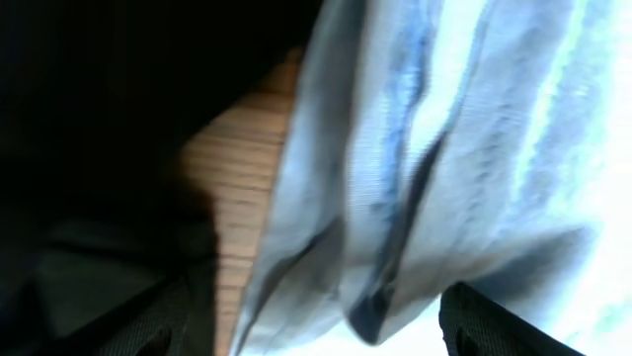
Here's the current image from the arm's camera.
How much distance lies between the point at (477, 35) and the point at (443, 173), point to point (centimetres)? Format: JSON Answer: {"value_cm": 3.4}
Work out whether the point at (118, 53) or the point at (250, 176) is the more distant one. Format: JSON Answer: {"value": "point at (250, 176)"}
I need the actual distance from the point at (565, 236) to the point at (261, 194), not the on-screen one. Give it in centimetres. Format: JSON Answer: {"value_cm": 9.1}
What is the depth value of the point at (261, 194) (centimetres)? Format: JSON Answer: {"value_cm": 9.5}
